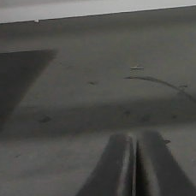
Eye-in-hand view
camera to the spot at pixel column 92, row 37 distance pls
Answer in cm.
Roughly 83.8 cm.
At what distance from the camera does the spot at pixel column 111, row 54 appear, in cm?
73.5 cm, roughly.
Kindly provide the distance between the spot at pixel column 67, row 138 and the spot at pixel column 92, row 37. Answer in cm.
Roughly 38.5 cm.
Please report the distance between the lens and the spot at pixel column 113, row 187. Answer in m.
The depth is 0.088 m.
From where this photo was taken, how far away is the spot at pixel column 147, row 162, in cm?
Around 9.9 cm.
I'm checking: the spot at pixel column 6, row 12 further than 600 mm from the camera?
yes
